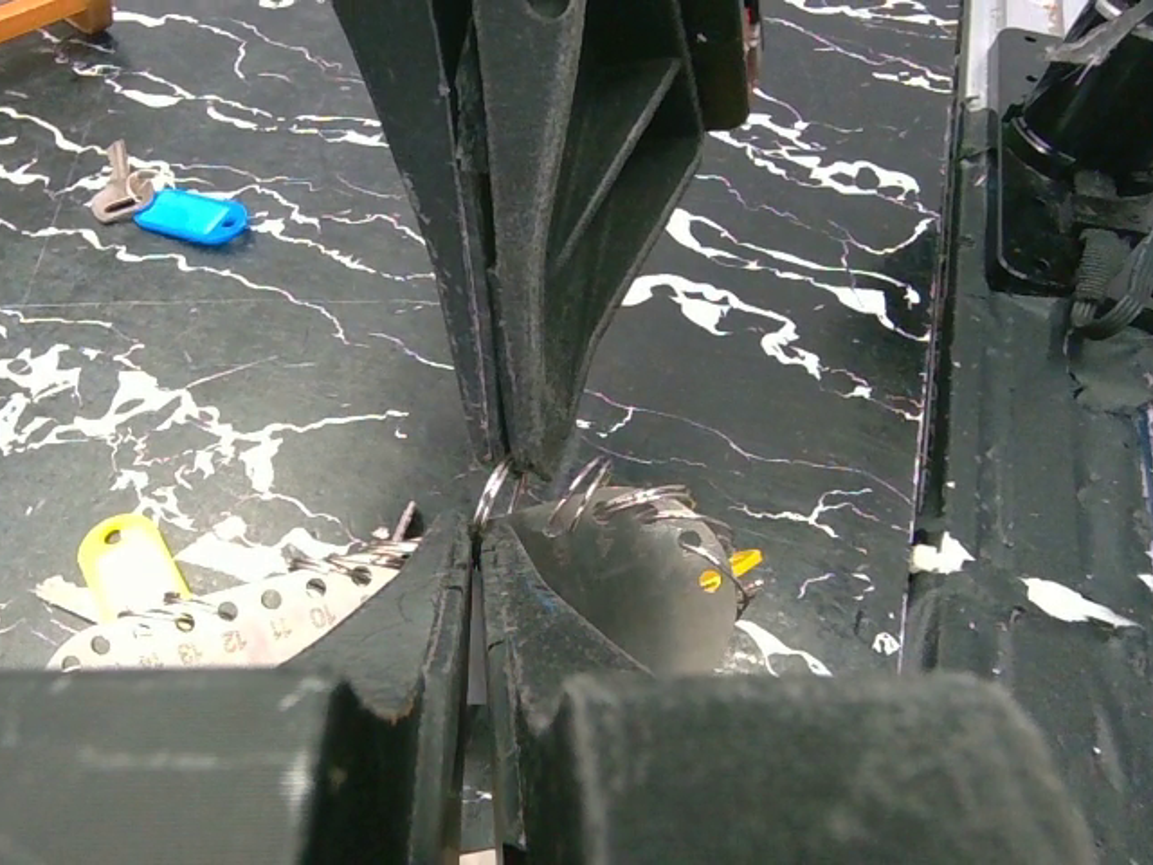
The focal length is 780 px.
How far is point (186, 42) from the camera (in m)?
0.376
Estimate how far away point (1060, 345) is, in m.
0.282
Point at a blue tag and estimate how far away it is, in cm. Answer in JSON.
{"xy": [191, 217], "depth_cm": 29.3}
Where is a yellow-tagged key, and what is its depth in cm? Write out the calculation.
Pixel: (134, 577)
Opposite edges: (86, 578), (168, 551)
Apparent size = sqrt((168 - 86)^2 + (578 - 551)^2) = 86 px
Physical size ≈ 2.2 cm
Distance from the camera = focal length * physical size / apparent size = 780 * 2.2 / 86 = 20.0 cm
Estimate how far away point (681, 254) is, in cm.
29.9
